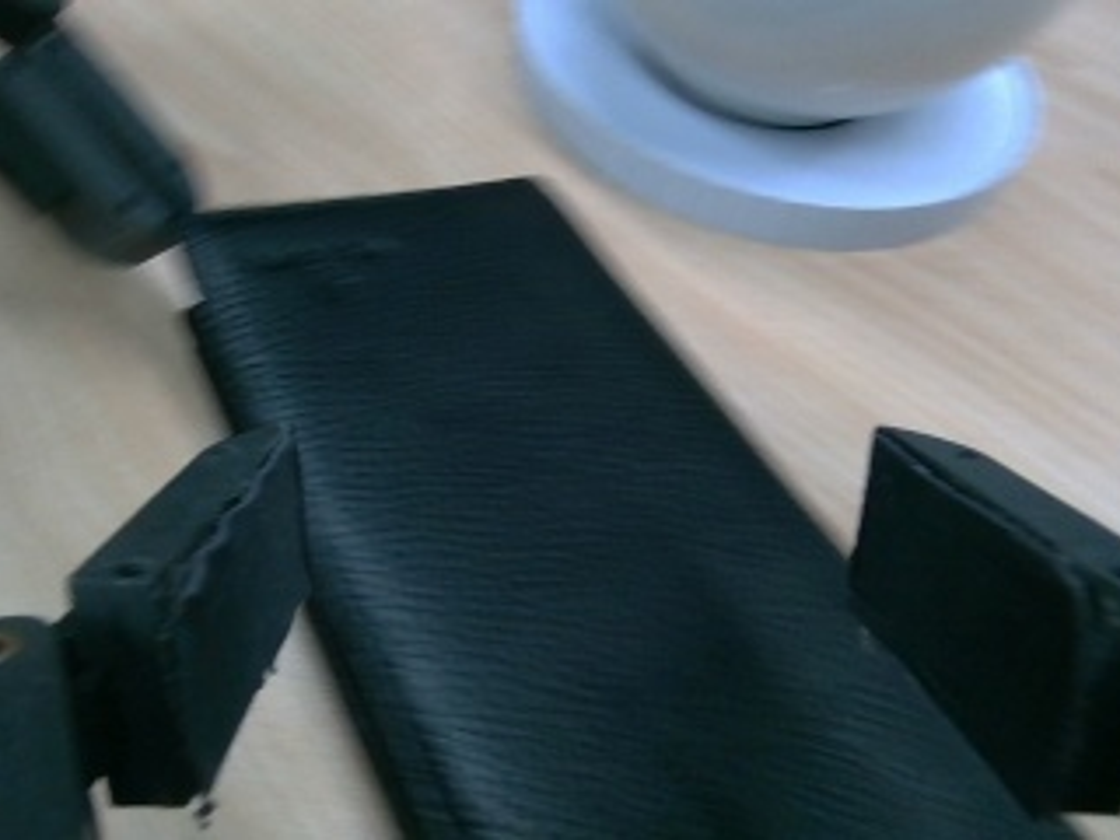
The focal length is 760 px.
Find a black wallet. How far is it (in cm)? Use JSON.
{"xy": [621, 677], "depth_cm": 12.5}
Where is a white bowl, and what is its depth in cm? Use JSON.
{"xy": [789, 61], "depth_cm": 18.1}
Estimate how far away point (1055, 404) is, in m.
0.189
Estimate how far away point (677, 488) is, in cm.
14.6
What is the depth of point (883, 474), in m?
0.089
